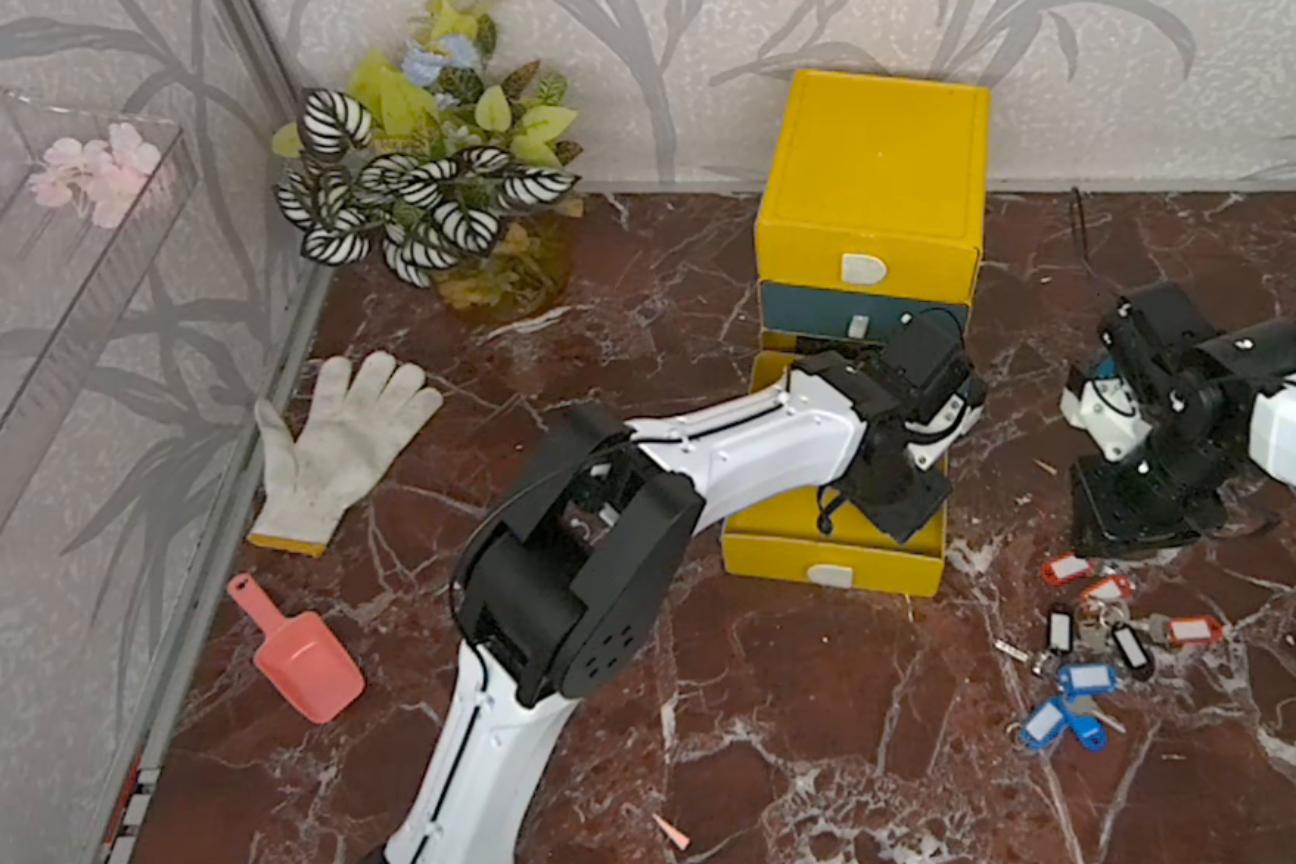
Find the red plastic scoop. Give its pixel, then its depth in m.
(300, 653), 0.889 m
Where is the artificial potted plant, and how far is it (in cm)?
(447, 164), 88.0 cm
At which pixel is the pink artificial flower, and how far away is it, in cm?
(106, 174), 78.3 cm
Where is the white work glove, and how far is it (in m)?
(363, 415), 1.038 m
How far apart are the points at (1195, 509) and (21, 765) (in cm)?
85.4
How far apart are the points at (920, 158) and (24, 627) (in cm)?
78.1
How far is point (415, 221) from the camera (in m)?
0.897
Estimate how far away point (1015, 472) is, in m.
1.002
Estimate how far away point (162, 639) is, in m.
0.953
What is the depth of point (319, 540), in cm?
95.1
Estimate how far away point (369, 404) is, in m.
1.046
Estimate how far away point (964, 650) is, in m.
0.899
